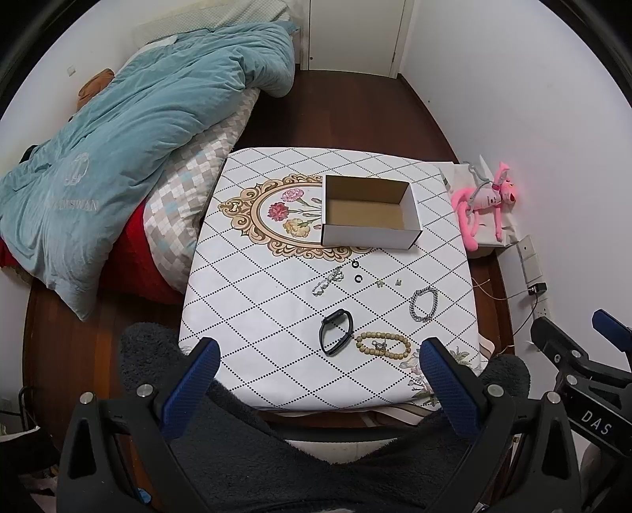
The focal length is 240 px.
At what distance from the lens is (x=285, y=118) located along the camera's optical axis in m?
1.335

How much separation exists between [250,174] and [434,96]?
1.559 m

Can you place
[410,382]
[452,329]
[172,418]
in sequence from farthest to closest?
[452,329] → [410,382] → [172,418]

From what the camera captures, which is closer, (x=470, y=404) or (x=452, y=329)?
(x=470, y=404)

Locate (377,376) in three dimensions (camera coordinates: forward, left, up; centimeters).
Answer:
(36.5, -9.8, -17.9)

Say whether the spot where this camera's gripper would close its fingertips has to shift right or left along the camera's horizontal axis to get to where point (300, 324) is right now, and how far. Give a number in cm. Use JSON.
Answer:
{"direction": "left", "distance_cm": 3.1}

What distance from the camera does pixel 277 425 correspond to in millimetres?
365

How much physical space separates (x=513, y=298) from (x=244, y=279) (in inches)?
39.80

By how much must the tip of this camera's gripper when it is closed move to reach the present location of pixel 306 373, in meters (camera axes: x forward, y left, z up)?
(0.234, 0.020, -0.135)

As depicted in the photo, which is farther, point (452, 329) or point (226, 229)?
point (226, 229)

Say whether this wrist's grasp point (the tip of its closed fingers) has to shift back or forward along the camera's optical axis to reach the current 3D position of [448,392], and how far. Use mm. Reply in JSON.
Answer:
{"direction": "back", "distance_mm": 53}

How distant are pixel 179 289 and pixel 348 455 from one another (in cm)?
53.0

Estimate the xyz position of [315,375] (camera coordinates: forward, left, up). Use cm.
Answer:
(36.3, 0.5, -17.3)

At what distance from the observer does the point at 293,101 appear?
4.720ft

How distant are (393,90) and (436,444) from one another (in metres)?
2.318

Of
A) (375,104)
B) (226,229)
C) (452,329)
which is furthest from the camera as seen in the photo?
(375,104)

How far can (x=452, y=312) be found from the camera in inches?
16.24

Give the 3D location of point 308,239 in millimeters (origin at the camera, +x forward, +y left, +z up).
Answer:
(463, 19, 56)

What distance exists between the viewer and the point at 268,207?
490 millimetres

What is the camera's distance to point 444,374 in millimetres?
83

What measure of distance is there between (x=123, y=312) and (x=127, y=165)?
0.778m

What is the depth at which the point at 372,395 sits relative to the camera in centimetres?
35.1

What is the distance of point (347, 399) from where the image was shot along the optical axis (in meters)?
0.350

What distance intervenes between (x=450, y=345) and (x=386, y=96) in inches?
77.11

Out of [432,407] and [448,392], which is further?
[432,407]

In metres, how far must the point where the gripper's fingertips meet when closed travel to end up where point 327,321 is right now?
0.268

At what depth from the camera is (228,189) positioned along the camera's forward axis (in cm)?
50.7
